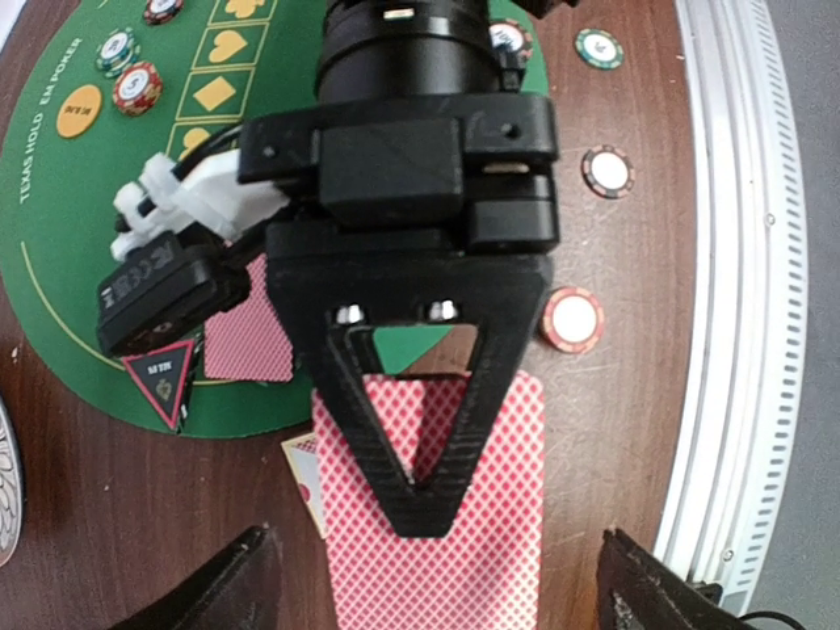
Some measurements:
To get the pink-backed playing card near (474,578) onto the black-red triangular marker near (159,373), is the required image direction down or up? up
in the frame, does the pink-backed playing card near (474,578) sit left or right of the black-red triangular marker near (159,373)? right
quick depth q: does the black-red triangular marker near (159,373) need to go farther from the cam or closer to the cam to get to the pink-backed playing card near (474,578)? closer
